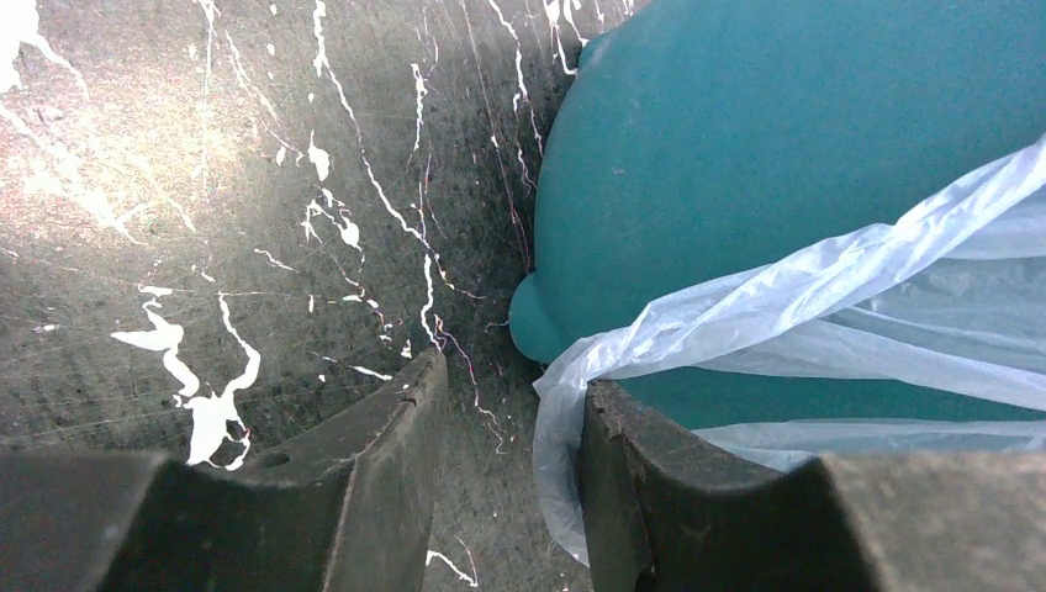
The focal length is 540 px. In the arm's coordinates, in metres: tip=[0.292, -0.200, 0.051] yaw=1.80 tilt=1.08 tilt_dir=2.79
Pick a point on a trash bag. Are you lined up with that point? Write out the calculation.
Trash bag: pixel (905, 301)
Going straight down, the gripper lands at: (417, 349)
Gap right in the picture ≈ 0.030 m
Gap up in the picture ≈ 0.020 m
Picture right, in the arm's axes = (cos(yaw), sin(yaw)) = (cos(1.80), sin(1.80)) = (-0.227, 0.974)
Picture up, in the arm's axes = (-sin(yaw), cos(yaw)) = (-0.974, -0.227)
Move = gap right * picture right + gap up * picture up = 0.030 * (-0.227, 0.974) + 0.020 * (-0.974, -0.227) = (-0.026, 0.025) m
Target = tip + move = (0.292, -0.200) + (-0.026, 0.025) = (0.266, -0.175) m
Distance to move = sqrt((-0.026)^2 + 0.025^2) = 0.036 m
Lined up (within 0.02 m)? 0.036 >= 0.02, so no
